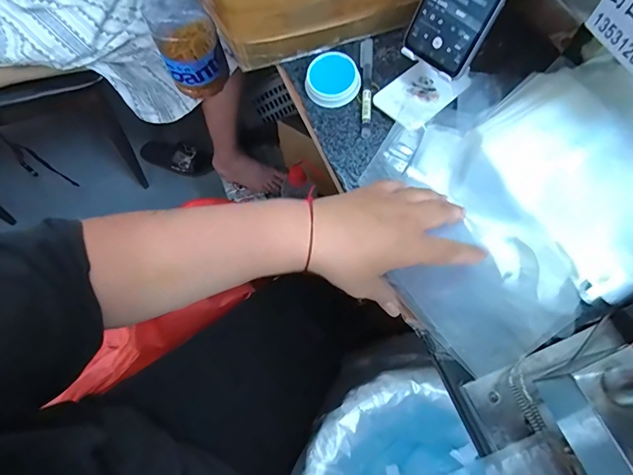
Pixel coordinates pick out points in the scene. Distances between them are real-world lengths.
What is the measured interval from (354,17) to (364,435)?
49.5 cm

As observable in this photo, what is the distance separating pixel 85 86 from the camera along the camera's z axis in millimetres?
852

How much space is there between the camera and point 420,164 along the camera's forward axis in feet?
1.437

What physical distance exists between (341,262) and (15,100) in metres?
0.865

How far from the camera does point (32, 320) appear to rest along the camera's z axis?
26.7cm

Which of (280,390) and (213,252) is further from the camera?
(280,390)

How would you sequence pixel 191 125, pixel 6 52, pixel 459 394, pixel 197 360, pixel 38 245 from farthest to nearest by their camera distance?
1. pixel 191 125
2. pixel 6 52
3. pixel 197 360
4. pixel 459 394
5. pixel 38 245

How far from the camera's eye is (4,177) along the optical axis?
110.5 cm

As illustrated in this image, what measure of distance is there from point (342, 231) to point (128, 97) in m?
0.776

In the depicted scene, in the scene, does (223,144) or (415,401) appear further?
(223,144)

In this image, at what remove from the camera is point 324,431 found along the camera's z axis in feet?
1.619

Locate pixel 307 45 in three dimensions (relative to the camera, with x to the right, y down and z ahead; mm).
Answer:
(-11, -231, 498)

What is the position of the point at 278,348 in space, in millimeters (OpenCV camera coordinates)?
(-55, 161, 603)

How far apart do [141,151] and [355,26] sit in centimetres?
95.8

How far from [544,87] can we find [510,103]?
0.039 metres

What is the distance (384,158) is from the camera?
44.8 centimetres

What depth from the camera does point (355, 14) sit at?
0.475 m

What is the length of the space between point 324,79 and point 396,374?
36.0 cm

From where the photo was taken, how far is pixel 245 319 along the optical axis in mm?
590

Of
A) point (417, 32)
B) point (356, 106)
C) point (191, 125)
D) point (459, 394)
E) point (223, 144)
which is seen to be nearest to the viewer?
point (459, 394)

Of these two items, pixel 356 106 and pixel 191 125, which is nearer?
pixel 356 106

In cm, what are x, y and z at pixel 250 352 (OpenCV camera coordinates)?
(-9.5, 16.5, 59.1)

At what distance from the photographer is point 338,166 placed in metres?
0.446
